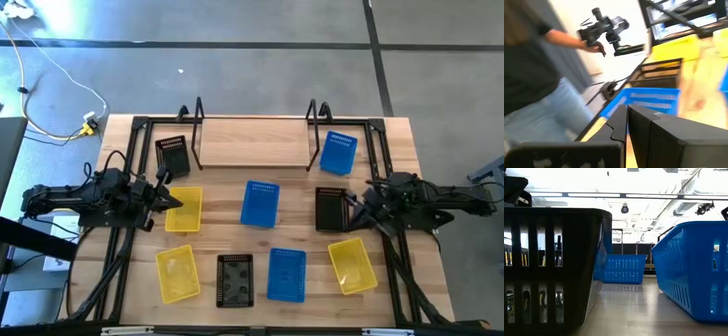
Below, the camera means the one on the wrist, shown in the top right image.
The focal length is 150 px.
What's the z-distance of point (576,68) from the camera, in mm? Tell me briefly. 2716mm from the camera.
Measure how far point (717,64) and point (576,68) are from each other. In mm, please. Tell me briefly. Looks like 2498mm.
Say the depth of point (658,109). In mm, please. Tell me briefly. Roughly 367mm from the viewpoint.
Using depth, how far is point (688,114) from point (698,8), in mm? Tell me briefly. They're about 867mm apart.
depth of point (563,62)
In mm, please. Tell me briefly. I'd estimate 2528mm.
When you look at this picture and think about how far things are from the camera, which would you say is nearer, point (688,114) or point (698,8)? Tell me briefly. Point (688,114) is closest.
